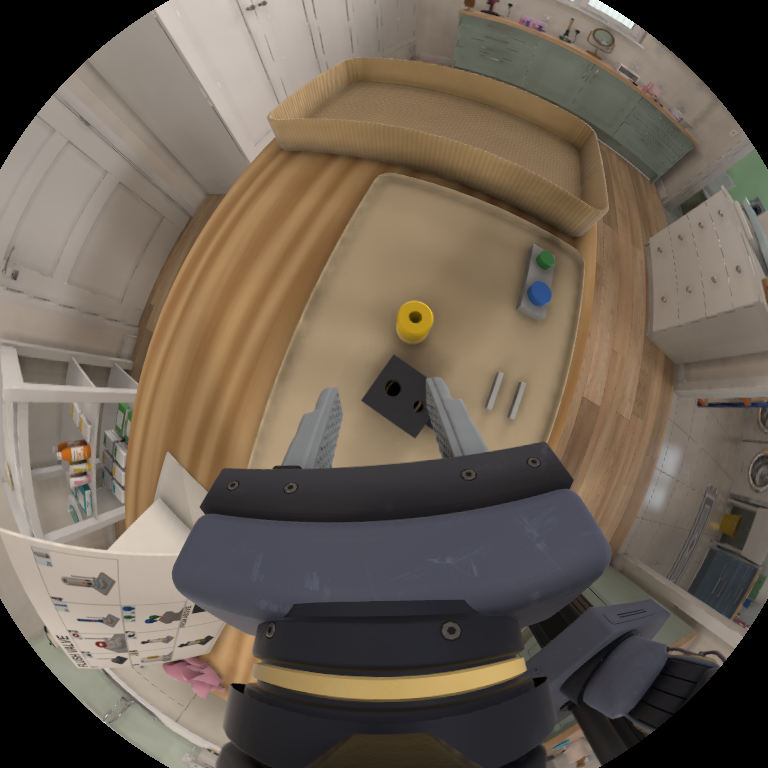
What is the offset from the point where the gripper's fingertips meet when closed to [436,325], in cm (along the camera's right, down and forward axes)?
(5.4, -6.8, 9.9)

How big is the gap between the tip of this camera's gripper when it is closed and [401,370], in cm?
6.3

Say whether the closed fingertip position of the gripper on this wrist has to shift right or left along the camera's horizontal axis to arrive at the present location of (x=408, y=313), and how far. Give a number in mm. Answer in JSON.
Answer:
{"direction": "right", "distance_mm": 22}

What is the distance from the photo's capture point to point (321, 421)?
0.126 meters

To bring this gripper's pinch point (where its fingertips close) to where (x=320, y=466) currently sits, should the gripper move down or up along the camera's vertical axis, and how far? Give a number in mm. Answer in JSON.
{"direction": "down", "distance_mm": 26}

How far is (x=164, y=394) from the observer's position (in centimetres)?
27.6

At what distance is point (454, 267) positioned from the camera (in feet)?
0.868

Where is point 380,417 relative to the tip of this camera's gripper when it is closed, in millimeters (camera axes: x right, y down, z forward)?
(-3, 25, 96)

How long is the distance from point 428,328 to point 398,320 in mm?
27

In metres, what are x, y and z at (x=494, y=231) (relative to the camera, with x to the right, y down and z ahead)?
(0.134, -0.185, 0.265)

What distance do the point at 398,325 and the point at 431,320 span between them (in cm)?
2.9

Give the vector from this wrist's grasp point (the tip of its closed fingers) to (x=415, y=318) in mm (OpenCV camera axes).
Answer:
(30, -69, 78)

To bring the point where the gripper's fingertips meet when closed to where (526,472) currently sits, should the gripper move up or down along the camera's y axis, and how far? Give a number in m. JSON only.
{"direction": "down", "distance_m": 0.017}

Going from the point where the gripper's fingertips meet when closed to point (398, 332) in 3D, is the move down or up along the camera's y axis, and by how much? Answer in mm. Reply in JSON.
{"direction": "up", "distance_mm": 57}

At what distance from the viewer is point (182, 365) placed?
277mm

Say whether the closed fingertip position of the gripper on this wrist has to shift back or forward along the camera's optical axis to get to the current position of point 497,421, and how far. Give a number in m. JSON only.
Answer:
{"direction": "forward", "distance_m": 0.092}

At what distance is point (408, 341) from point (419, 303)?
0.042 meters

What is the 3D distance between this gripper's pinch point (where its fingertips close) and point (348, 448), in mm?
117

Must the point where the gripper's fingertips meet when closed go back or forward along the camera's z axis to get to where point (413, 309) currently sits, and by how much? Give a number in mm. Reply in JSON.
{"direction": "forward", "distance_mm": 60}

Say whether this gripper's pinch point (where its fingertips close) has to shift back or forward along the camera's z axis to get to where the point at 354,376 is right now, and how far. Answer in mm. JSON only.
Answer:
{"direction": "forward", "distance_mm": 99}
